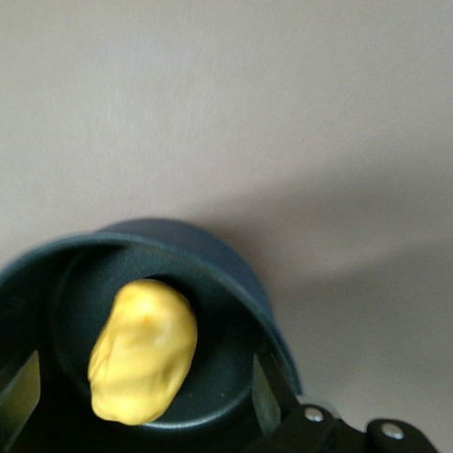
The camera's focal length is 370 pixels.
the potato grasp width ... 0.05 meters
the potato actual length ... 0.08 meters
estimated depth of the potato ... 0.19 meters
